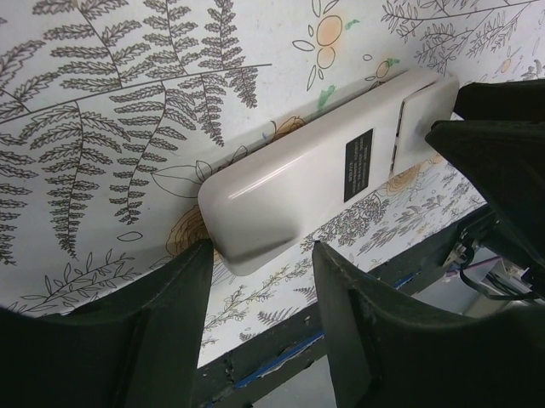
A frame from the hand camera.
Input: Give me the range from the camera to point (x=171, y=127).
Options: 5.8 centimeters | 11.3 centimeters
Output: 11.3 centimeters
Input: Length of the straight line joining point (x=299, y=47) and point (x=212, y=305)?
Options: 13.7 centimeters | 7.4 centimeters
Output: 13.7 centimeters
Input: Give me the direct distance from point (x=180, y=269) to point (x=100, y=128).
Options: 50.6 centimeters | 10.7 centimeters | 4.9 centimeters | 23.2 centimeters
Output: 4.9 centimeters
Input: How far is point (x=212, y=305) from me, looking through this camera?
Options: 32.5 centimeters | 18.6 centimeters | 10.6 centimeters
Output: 18.6 centimeters
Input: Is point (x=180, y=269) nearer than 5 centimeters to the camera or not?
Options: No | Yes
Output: No
